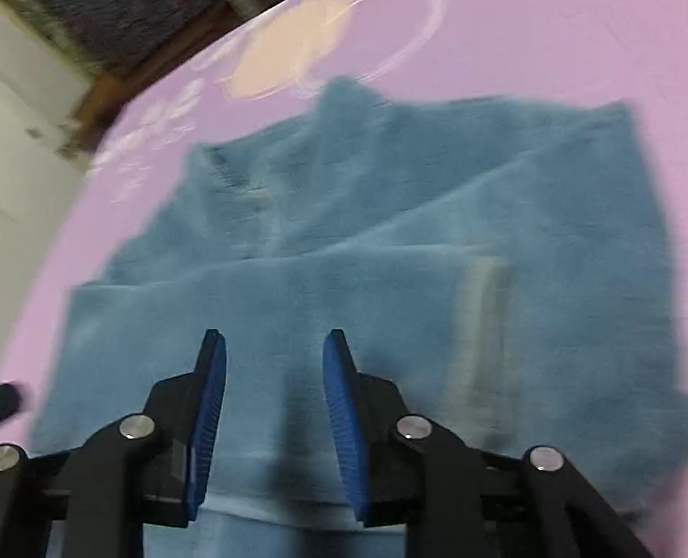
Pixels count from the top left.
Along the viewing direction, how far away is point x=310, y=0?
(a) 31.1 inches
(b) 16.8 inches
(b) 16.8 inches
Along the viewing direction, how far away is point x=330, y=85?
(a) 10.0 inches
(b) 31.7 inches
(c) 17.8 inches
(a) 10.0 inches
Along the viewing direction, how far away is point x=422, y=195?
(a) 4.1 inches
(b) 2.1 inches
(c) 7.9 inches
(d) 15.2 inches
(c) 7.9 inches
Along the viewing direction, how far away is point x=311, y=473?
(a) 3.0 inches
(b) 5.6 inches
(b) 5.6 inches
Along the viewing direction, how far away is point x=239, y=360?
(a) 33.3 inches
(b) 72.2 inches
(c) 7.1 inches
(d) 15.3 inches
(c) 7.1 inches
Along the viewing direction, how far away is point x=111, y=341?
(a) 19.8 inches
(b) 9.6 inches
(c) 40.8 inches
(b) 9.6 inches
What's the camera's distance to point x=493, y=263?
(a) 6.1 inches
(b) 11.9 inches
(a) 6.1 inches
